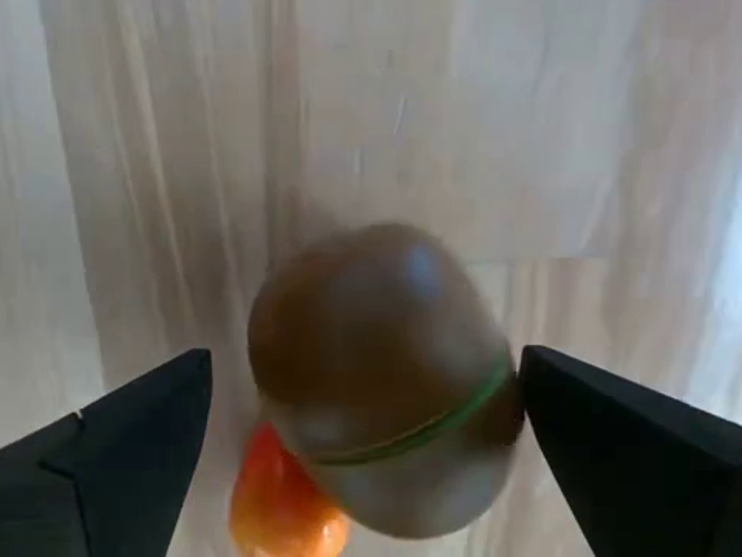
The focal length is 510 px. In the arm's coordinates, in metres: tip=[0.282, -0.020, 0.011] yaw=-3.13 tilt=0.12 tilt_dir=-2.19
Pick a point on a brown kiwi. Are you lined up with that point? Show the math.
Brown kiwi: pixel (399, 406)
Going straight down, the gripper lands at: (376, 365)
Gap right in the image ≈ 0.001 m
Gap up in the image ≈ 0.001 m
Image right, in the arm's axes = (cos(yaw), sin(yaw)) = (cos(-3.13), sin(-3.13)) = (-1.000, -0.012)
Image up, in the arm's axes = (-sin(yaw), cos(yaw)) = (0.012, -1.000)
Move = gap right · image right + gap up · image up = 0.001 · (-1.000, -0.012) + 0.001 · (0.012, -1.000) = (-0.001, -0.001) m
Target = tip + move = (0.282, -0.020) + (-0.001, -0.001) = (0.281, -0.021) m
Length of the move = √((-0.001)² + (-0.001)²) = 0.001 m
Lined up (within 0.02 m)? 0.001 < 0.02, so yes
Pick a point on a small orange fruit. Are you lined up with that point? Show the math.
Small orange fruit: pixel (282, 498)
Going straight down, the gripper lands at: (376, 365)
Gap right in the image ≈ -0.021 m
Gap up in the image ≈ -0.033 m
Image right, in the arm's axes = (cos(yaw), sin(yaw)) = (cos(-3.13), sin(-3.13)) = (-1.000, -0.012)
Image up, in the arm's axes = (-sin(yaw), cos(yaw)) = (0.012, -1.000)
Move = gap right · image right + gap up · image up = -0.021 · (-1.000, -0.012) + (-0.033) · (0.012, -1.000) = (0.021, 0.033) m
Target = tip + move = (0.282, -0.020) + (0.021, 0.033) = (0.303, 0.013) m
Length of the move = √(0.021² + 0.033²) = 0.039 m
Lined up (within 0.02 m)? 0.039 ≥ 0.02, so no
